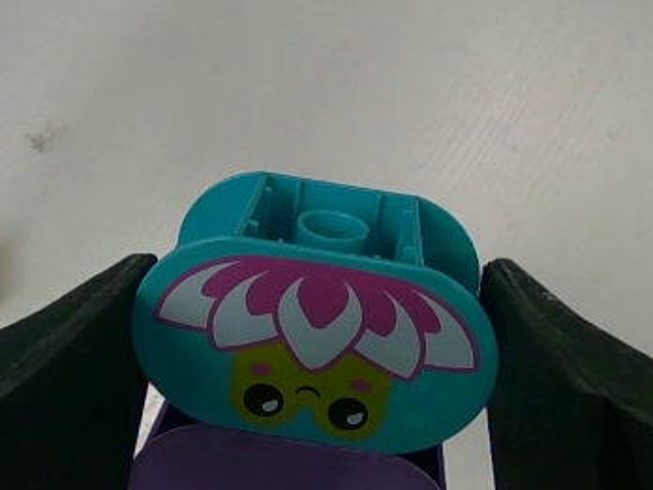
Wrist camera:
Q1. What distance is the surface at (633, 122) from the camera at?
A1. 336 mm

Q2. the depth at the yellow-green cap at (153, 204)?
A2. yellow-green cap not visible

